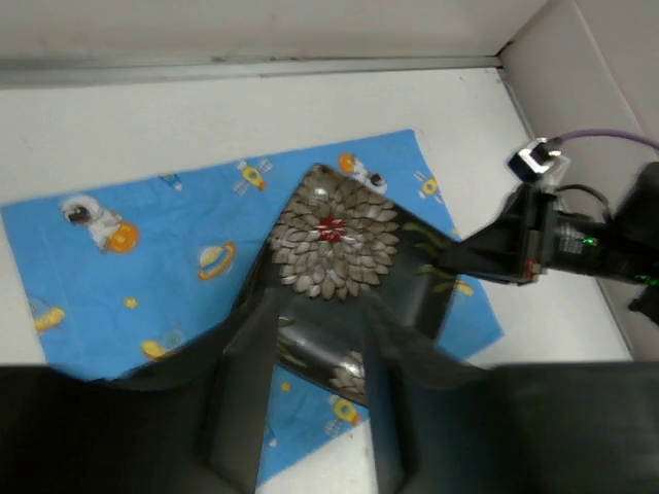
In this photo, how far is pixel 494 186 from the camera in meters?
0.707

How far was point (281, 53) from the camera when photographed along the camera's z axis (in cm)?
59.7

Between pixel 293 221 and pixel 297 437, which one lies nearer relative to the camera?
pixel 293 221

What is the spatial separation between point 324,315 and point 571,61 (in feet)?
2.401

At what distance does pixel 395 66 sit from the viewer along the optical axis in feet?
2.269

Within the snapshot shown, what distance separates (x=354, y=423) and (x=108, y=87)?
0.497m

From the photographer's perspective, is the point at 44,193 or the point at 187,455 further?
the point at 44,193

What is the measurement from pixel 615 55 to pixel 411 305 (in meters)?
0.646

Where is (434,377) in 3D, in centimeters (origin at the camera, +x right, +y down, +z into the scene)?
(1.7, 2.1, 6.9)

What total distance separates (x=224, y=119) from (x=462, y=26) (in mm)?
473

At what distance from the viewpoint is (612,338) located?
73.0 cm

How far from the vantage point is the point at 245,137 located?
1.741ft

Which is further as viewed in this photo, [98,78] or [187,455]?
[98,78]

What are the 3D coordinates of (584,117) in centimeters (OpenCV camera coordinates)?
(47.7, -25.6, 75.4)

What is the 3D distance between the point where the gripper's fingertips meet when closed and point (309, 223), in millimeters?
232

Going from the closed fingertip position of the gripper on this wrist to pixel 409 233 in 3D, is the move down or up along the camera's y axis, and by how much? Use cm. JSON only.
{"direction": "up", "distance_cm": 3.6}

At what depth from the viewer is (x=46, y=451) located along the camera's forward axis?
3.5 cm

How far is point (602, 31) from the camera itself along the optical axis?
0.699m

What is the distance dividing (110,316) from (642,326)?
2.893 feet

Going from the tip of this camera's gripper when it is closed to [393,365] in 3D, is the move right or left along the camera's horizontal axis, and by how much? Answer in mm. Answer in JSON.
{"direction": "right", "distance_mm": 18}

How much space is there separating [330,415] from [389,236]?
22.8 centimetres

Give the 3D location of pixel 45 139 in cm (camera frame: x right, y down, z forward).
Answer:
(-30.9, -12.2, 43.0)

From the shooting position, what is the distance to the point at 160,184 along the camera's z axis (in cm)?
46.5

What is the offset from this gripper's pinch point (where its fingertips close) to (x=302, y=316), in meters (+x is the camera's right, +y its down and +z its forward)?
(-0.020, 0.039, 0.201)

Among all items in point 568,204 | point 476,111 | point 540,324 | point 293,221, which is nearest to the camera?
point 293,221

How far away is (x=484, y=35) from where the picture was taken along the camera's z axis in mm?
762

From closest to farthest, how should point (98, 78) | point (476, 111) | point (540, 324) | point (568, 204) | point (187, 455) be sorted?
point (187, 455), point (98, 78), point (540, 324), point (476, 111), point (568, 204)
